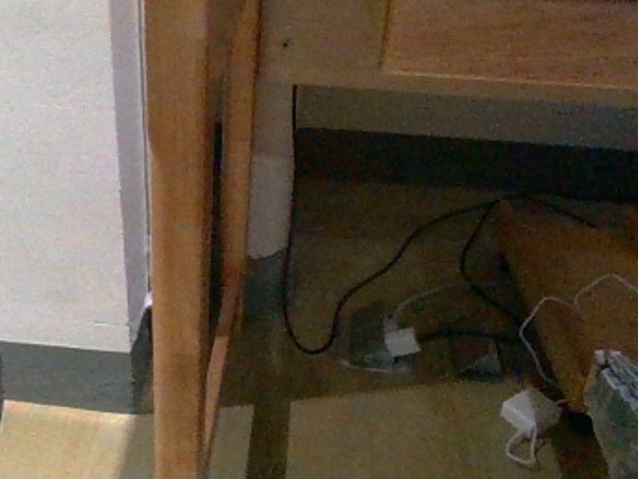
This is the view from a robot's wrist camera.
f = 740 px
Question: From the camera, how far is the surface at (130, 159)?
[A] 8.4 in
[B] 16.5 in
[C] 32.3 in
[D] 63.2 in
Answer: [C]

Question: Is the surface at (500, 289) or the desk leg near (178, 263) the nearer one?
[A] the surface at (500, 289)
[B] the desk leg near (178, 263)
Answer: [B]

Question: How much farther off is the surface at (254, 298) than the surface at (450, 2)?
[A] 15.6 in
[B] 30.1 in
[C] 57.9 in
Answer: [B]

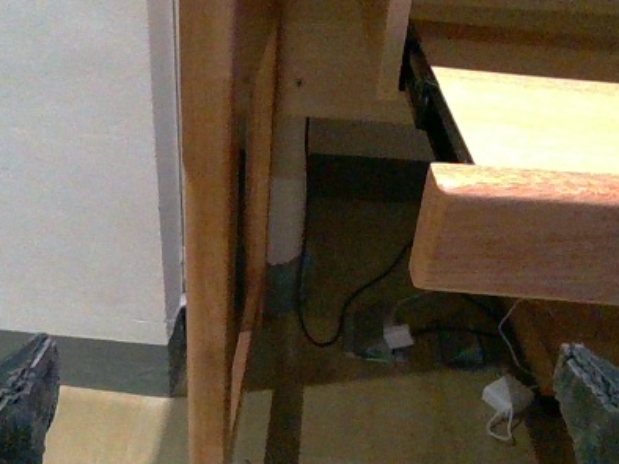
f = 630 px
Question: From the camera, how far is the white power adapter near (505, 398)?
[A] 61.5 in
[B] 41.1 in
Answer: [B]

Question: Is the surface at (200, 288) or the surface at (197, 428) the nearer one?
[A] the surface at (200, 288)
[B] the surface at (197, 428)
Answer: [A]

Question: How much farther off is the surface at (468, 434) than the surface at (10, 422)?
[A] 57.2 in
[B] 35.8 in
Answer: [B]

